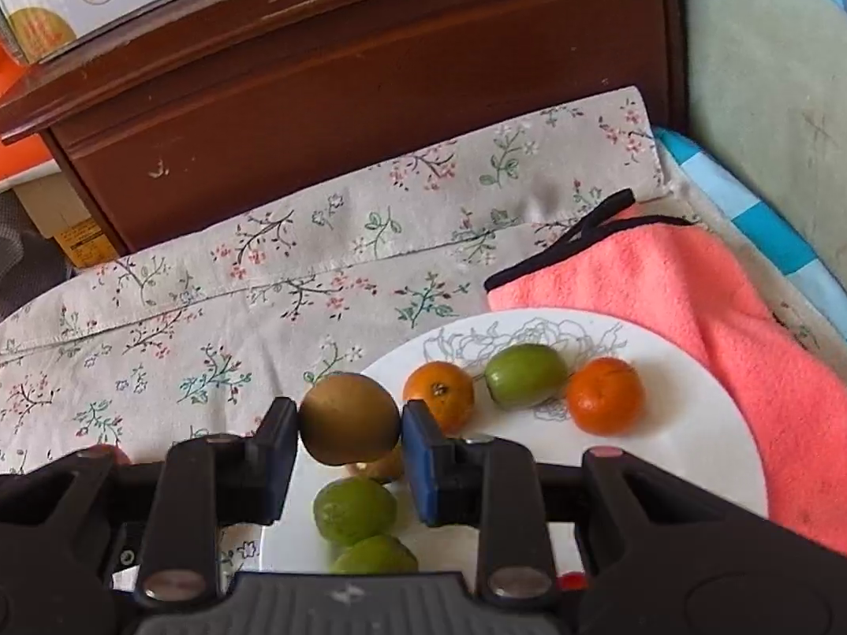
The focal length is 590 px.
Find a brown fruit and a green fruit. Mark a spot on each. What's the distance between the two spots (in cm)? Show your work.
Brown fruit: at (347, 414), depth ~ 13.6 cm
Green fruit: at (522, 376), depth ~ 23.3 cm
Difference in the image plane ~ 7.3 cm
Depth difference = 23.3 - 13.6 = 9.7 cm
Distance = sqrt(difference in the image plane**2 + depth difference**2) = sqrt(7.3**2 + 9.7**2) = 12.1 cm
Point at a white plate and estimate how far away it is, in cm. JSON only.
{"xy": [693, 432], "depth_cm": 19.7}
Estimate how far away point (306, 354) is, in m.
0.326
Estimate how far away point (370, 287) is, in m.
0.351
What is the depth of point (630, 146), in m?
0.350
